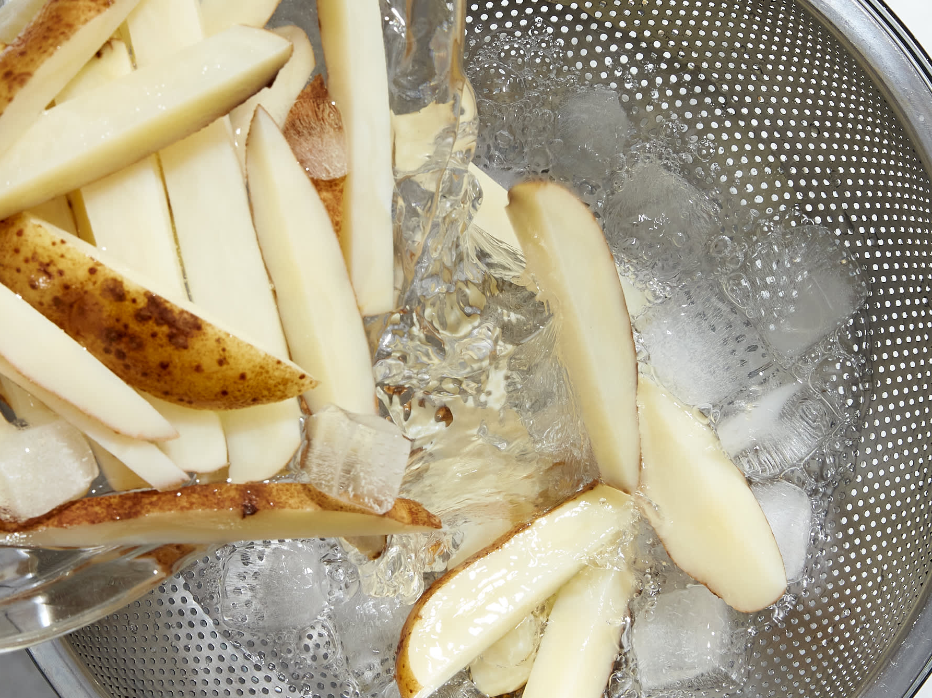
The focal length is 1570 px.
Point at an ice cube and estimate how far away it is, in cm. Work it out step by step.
Location: (797, 289)
Edge pixels: (762, 334), (837, 237)
Apparent span = sqrt((837 - 762)^2 + (334 - 237)^2) = 123 px
True span: about 2.9 cm
Depth = focal length * true span / apparent span = 1570 * 2.9 / 123 = 37.0 cm
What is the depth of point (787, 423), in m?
0.373
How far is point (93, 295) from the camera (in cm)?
23.9
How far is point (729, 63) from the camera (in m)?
0.362
